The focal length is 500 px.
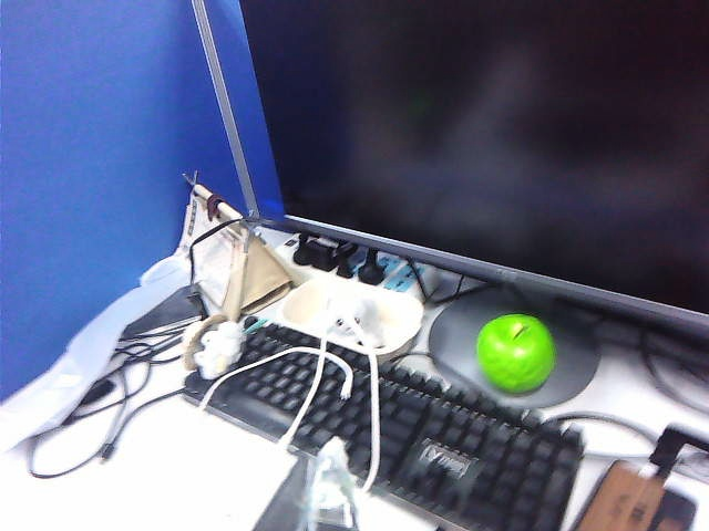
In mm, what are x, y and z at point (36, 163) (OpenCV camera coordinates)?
(-401, -124, 623)

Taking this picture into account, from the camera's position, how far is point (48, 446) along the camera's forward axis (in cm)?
58.4

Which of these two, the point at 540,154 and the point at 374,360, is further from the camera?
the point at 374,360

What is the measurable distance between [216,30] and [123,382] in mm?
534

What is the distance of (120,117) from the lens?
70.3cm

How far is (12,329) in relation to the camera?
0.640m

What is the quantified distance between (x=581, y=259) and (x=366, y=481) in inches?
11.38

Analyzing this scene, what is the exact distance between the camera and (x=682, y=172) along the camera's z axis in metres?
0.380

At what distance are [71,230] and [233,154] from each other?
306 mm

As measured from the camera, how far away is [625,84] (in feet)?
1.216

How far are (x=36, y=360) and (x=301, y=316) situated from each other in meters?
0.356

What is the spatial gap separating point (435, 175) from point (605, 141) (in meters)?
0.159

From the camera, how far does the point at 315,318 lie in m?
0.699

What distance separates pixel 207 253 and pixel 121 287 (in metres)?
0.140

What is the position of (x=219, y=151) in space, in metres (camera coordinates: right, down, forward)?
(-0.242, -0.193, 0.864)

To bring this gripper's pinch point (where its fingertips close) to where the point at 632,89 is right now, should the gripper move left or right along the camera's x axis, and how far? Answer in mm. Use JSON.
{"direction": "right", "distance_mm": 207}

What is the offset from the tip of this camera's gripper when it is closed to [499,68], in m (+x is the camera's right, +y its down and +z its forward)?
(0.122, -0.198, 0.319)

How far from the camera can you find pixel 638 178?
0.400 metres

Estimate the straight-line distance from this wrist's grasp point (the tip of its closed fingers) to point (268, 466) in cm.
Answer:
47.1

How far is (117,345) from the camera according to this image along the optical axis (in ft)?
2.333

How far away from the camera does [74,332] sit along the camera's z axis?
71.1 cm

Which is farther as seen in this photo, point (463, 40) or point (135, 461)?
point (135, 461)

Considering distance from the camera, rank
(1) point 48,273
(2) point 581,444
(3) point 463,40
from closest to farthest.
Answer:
1. (3) point 463,40
2. (2) point 581,444
3. (1) point 48,273

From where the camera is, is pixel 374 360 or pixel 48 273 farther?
pixel 48 273

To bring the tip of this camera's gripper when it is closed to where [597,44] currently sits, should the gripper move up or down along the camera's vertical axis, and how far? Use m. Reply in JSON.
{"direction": "up", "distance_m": 0.196}

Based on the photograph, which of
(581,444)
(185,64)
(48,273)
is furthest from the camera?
(185,64)

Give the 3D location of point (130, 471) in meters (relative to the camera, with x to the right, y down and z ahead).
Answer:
(-0.247, 0.223, 0.542)
